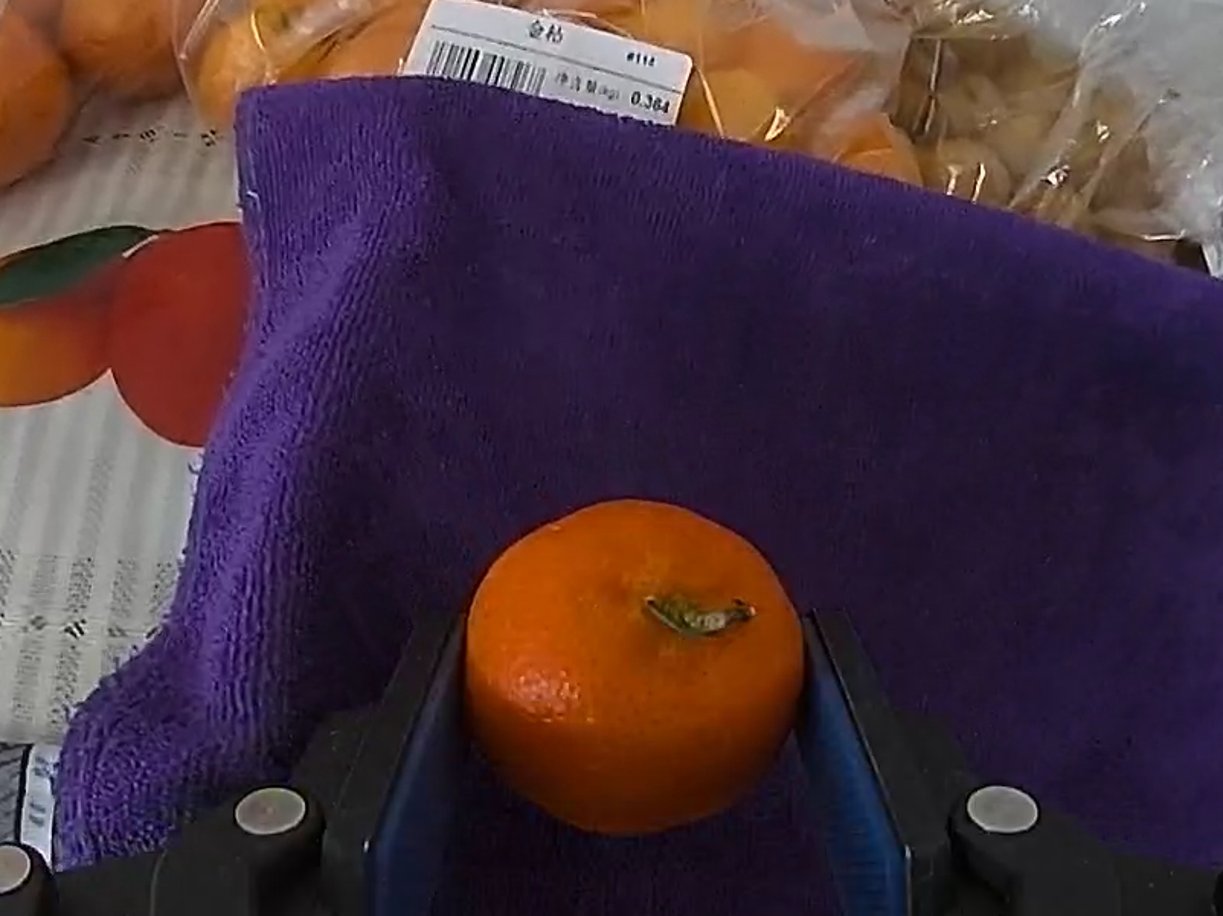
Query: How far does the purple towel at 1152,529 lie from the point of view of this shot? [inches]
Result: Roughly 6.9 in from the viewpoint.
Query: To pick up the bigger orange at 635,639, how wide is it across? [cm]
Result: 3.9 cm
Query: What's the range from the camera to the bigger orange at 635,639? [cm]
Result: About 10.0 cm.
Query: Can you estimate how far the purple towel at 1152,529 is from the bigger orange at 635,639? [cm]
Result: Around 13.4 cm, point to point.
